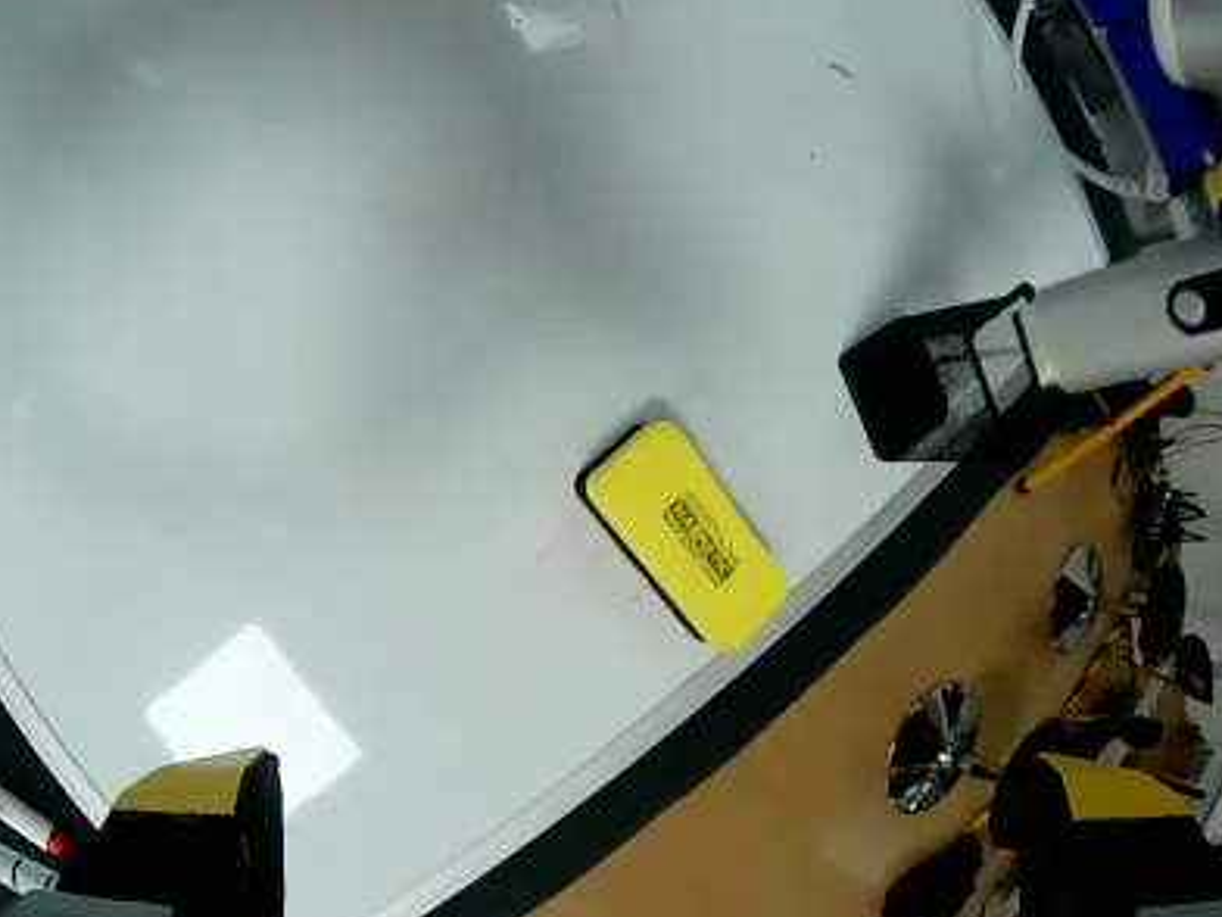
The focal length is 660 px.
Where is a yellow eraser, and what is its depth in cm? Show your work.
Location: (653, 491)
Endpoints: (645, 571), (733, 502)
Size in pixels = sqrt((733 - 645)^2 + (571 - 502)^2) = 112 px
Real size ≈ 5.2 cm
Distance = focal length * real size / size in pixels = 660 * 5.2 / 112 = 30.6 cm
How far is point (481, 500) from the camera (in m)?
0.278
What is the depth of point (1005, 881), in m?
1.786
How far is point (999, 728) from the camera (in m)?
1.695
